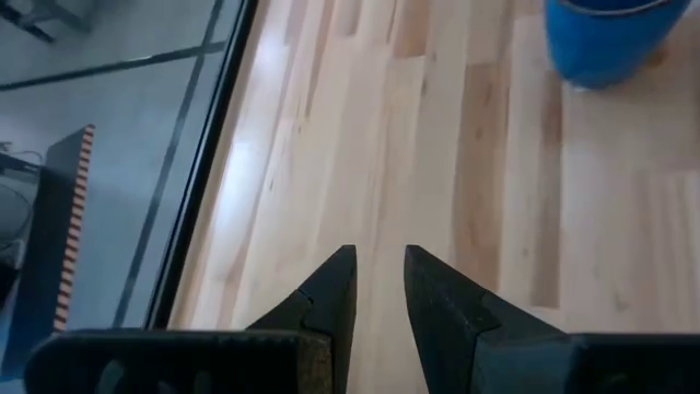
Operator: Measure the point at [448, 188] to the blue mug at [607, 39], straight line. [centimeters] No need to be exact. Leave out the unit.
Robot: 16
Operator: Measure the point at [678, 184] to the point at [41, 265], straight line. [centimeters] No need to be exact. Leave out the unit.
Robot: 281
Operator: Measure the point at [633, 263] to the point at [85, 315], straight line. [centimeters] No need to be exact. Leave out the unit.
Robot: 226
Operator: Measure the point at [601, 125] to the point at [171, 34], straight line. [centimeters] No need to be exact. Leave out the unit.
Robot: 260
